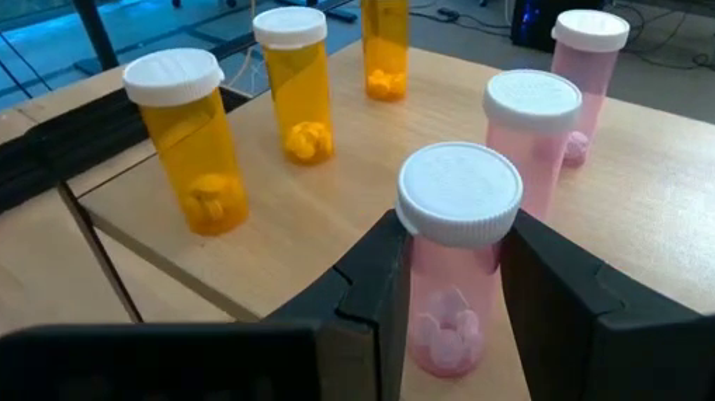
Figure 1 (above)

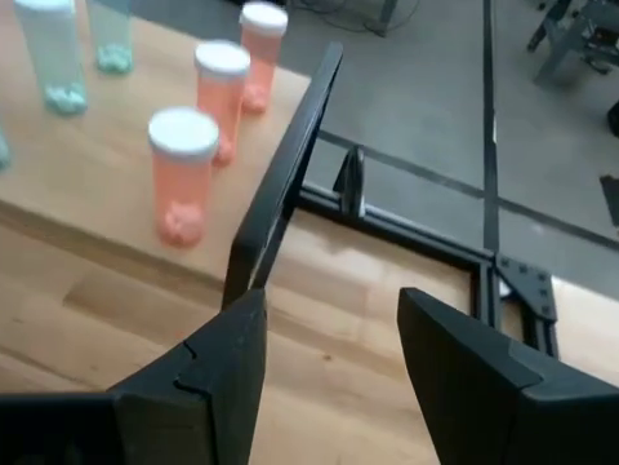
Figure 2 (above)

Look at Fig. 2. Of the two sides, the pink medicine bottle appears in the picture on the left.
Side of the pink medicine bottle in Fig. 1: right.
